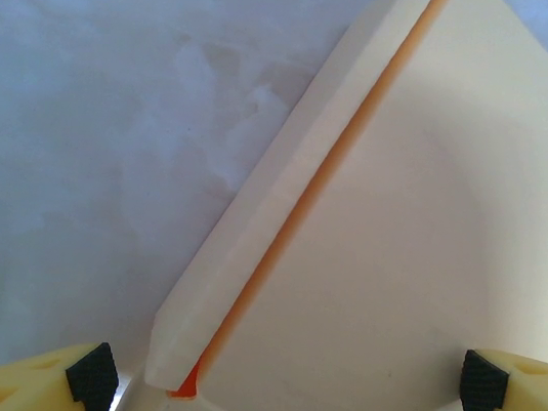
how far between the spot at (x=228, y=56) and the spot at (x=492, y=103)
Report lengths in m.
0.067 metres

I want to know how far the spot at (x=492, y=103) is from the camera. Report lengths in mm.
89 millimetres

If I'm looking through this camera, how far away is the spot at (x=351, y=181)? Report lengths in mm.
79 millimetres

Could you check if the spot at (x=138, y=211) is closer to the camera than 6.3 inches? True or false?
True

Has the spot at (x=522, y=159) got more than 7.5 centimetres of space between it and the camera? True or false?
True

